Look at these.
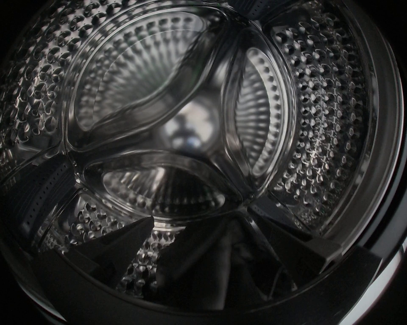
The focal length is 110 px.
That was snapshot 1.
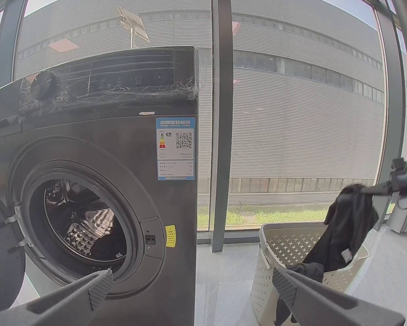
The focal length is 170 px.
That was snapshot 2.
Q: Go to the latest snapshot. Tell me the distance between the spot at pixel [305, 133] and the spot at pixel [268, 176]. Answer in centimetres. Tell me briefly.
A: Just about 34.9 centimetres.
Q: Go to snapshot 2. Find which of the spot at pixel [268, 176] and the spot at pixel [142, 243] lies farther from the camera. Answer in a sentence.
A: The spot at pixel [268, 176] is the more distant one.
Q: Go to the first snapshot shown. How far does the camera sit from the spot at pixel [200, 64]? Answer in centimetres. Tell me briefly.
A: 12.5 centimetres, roughly.
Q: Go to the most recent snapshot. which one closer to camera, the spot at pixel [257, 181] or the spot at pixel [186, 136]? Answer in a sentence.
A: The spot at pixel [186, 136] is closer.
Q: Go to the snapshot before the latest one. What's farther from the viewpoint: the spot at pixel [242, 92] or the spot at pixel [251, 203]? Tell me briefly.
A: Looks like the spot at pixel [251, 203].
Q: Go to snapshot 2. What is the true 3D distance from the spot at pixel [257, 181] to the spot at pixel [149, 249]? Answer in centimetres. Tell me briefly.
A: roughly 83.4 centimetres
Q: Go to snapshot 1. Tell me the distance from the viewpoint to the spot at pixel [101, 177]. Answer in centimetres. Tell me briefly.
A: Somewhere near 16.8 centimetres.
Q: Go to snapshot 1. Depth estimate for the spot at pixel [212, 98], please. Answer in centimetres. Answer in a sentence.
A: The depth is 14.7 centimetres.
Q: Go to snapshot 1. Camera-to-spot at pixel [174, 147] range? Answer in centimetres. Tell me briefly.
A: About 17.2 centimetres.
